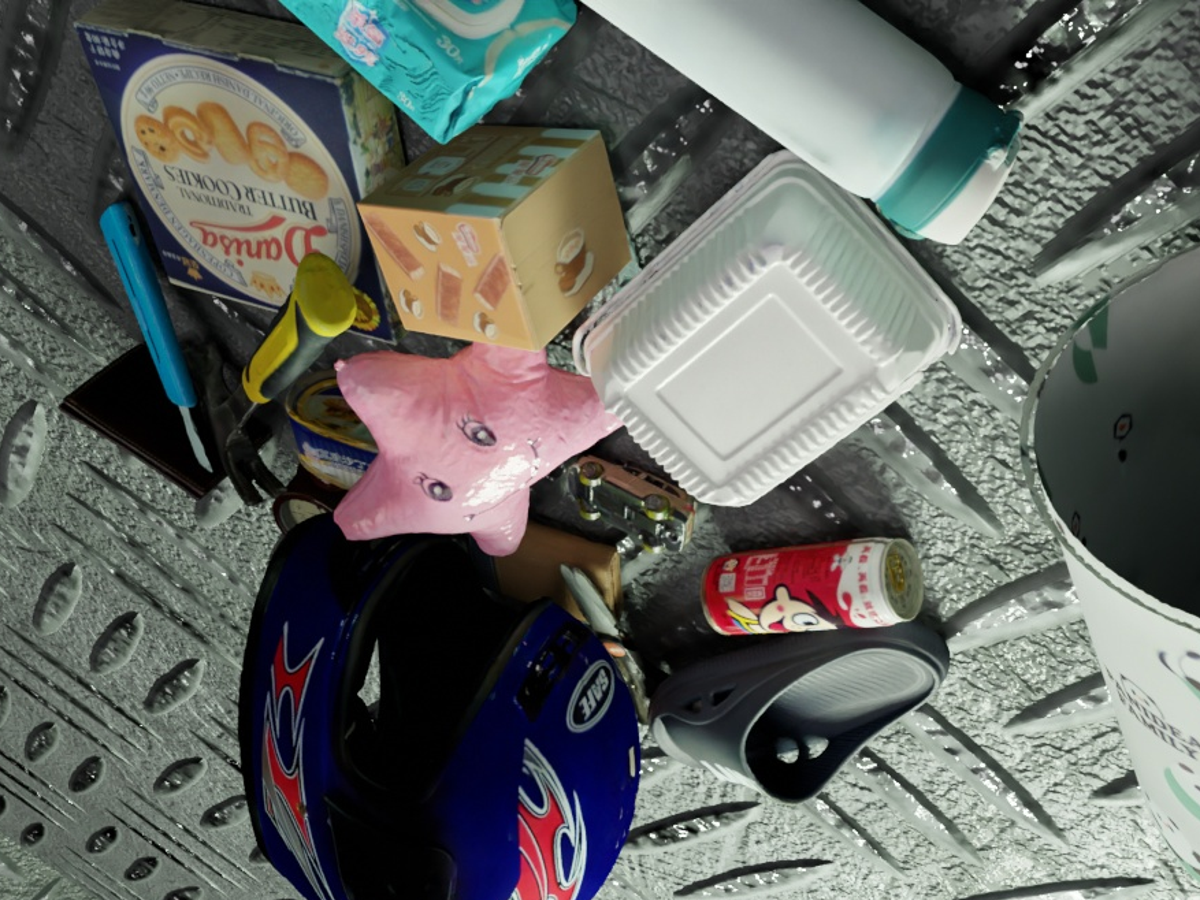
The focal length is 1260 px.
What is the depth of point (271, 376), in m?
0.772
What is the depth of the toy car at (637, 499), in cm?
81.2
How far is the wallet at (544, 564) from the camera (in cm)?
91.1
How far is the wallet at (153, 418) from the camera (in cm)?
93.3
